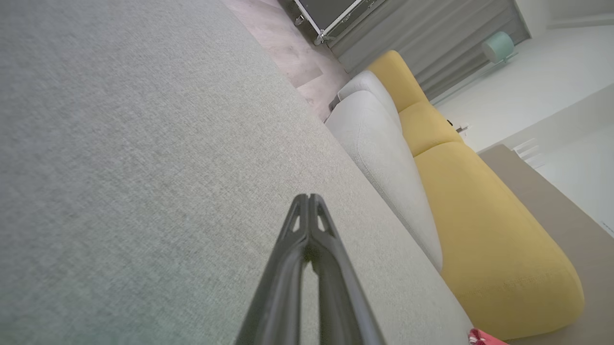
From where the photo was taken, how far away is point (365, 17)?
3.008 meters

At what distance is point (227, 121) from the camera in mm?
202

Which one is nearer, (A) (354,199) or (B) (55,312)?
(B) (55,312)

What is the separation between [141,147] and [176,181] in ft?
0.090

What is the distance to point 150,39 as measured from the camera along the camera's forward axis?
184 mm

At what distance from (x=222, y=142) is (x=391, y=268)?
25.6 centimetres

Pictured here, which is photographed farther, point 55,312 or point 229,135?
point 229,135

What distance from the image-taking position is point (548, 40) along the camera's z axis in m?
2.365

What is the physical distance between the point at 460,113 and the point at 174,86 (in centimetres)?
287.2

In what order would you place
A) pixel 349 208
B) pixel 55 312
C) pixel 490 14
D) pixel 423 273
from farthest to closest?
1. pixel 490 14
2. pixel 423 273
3. pixel 349 208
4. pixel 55 312

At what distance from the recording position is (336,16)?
7.052ft

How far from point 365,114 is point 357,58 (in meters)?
2.736

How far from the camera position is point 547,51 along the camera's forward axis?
218.6 cm

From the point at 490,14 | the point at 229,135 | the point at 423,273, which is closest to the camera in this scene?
the point at 229,135

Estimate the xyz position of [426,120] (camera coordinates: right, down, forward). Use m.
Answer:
(1.022, -0.538, 1.992)

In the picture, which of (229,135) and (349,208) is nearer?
(229,135)

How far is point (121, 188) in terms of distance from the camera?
0.119 meters

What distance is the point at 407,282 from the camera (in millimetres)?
322

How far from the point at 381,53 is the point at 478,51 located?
1.212 metres

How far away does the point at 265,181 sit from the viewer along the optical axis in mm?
202

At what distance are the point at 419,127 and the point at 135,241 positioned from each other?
2.161 meters

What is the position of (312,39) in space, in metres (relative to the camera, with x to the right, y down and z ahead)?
(0.053, -1.552, 2.512)

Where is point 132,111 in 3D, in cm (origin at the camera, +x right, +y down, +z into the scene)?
(-10.8, -4.4, 14.2)
